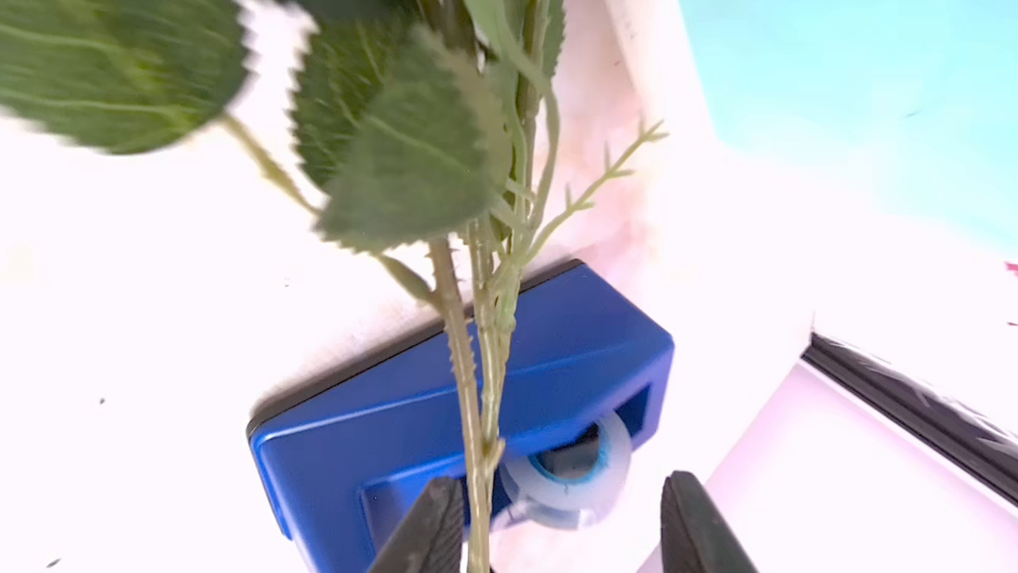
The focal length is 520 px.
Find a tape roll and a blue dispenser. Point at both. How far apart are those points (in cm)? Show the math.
Tape roll: pixel (563, 486), depth ≈ 19.6 cm
Blue dispenser: pixel (357, 438), depth ≈ 17.9 cm
Gap across the image ≈ 7.5 cm
Depth gap = 19.6 - 17.9 = 1.7 cm
Total distance = √(gap across the image² + depth gap²) = √(7.5² + 1.7²) = 7.7 cm
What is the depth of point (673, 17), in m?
0.169
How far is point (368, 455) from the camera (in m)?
0.176
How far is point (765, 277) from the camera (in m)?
0.445
